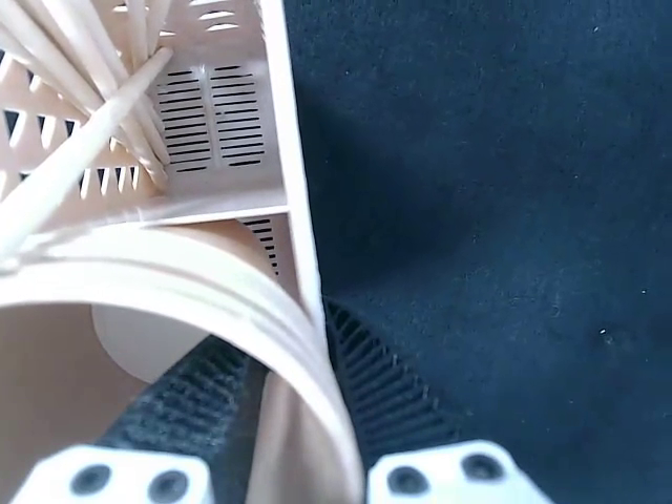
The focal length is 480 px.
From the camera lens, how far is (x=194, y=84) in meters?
0.216

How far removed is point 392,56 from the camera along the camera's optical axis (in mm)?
219

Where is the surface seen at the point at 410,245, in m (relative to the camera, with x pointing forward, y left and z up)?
(0.243, -0.041, 0.001)

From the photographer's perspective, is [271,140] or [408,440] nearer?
[408,440]

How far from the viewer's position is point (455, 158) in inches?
9.09

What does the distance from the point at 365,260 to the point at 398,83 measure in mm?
87

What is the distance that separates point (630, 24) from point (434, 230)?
12.7 centimetres

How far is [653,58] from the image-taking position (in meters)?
0.218

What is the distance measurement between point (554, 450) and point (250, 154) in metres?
0.235

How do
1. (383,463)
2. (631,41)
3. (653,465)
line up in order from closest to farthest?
(383,463) < (631,41) < (653,465)

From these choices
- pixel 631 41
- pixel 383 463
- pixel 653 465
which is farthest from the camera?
pixel 653 465

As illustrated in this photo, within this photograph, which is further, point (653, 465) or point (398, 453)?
point (653, 465)

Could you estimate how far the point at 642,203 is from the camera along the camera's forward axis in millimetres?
234

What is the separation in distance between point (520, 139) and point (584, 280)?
0.081 metres

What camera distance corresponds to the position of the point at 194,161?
22.1cm

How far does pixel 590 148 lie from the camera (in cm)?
22.9

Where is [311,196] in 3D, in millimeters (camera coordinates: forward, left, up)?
(237, 9, 25)

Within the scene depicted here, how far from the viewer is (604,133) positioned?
22.7cm

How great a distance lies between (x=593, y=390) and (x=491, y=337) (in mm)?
65

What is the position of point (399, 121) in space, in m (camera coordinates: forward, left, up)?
(0.226, -0.033, 0.059)

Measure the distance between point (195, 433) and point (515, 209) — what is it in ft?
0.648

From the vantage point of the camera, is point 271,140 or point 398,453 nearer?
point 398,453

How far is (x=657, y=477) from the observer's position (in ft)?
0.902
